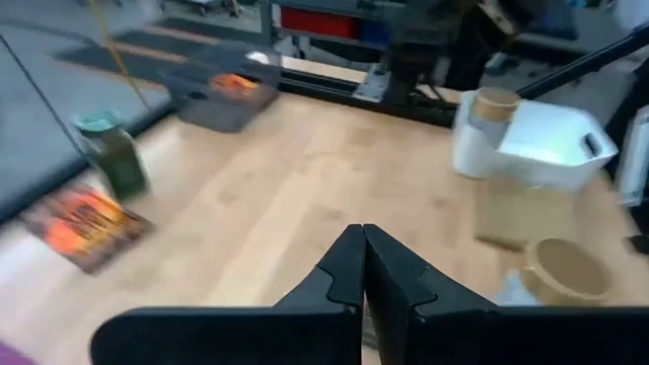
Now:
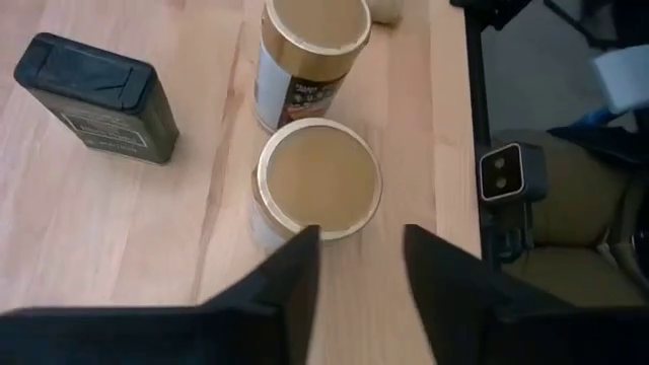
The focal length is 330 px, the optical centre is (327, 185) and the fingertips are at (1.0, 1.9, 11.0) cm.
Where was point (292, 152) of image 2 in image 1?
out of view
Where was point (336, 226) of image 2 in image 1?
out of view
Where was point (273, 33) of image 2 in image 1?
[536, 281]
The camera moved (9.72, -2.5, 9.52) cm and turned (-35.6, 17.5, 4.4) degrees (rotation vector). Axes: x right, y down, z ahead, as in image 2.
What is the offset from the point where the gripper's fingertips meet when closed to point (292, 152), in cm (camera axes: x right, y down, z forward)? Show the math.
Same point in image 1: out of view, so can't triangulate
Depth ≈ 15.0 cm
Right of the camera = (x − centre x) × depth / focal length = (292 − 327) × 15.0 / 330 = -1.6 cm
Down from the camera = (y − centre y) × depth / focal length = (152 − 185) × 15.0 / 330 = -1.5 cm
Offset = (right, down, depth) − fingertips = (-1.6, -1.5, 15.0) − (1.0, 1.9, 11.0) = (-2.6, -3.4, 4.0) cm
Between the fingers? no
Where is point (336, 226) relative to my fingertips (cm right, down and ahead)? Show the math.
Same point in image 1: out of view, so can't triangulate
Depth ≈ 14.5 cm
Right of the camera = (x − centre x) × depth / focal length = (336 − 327) × 14.5 / 330 = 0.4 cm
Down from the camera = (y − centre y) × depth / focal length = (226 − 185) × 14.5 / 330 = 1.8 cm
Offset = (right, down, depth) − fingertips = (0.4, 1.8, 14.5) − (1.0, 1.9, 11.0) = (-0.6, -0.1, 3.5) cm
Between the fingers? no
